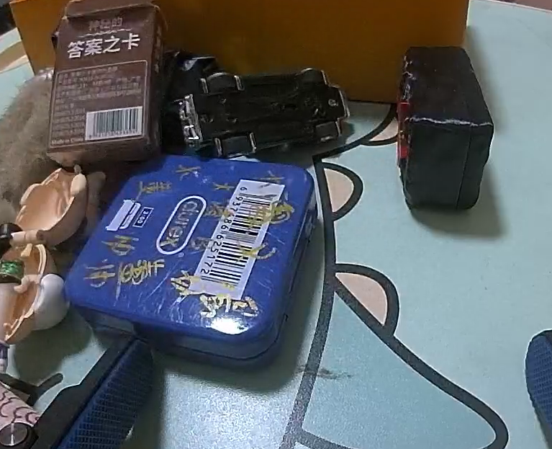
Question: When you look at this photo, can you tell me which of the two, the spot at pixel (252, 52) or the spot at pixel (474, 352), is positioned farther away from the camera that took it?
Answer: I think the spot at pixel (252, 52).

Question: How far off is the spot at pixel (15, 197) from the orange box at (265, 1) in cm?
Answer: Roughly 13.2 cm in a straight line.

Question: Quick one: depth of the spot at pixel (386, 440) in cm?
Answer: 9.9 cm, roughly.

